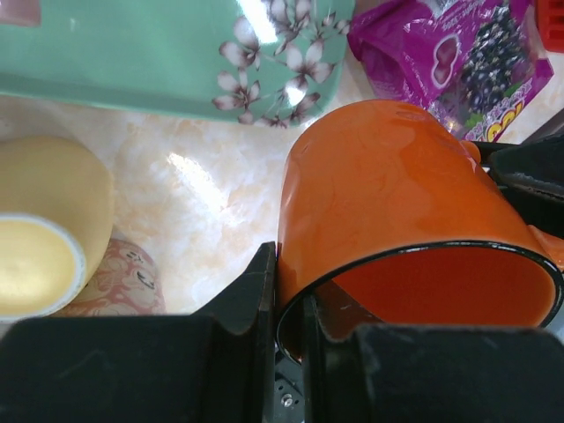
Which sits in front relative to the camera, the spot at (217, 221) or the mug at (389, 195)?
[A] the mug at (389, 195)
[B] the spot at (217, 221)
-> [A]
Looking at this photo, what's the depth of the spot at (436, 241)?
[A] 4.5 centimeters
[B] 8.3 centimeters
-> [B]
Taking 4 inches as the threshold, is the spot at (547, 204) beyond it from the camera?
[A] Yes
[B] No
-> [A]
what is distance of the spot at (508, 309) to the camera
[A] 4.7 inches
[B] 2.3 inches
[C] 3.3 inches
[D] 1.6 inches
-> [A]
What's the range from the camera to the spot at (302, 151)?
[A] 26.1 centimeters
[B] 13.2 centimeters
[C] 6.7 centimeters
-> [B]
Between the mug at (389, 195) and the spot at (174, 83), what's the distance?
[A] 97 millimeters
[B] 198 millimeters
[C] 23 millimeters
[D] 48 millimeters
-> [B]
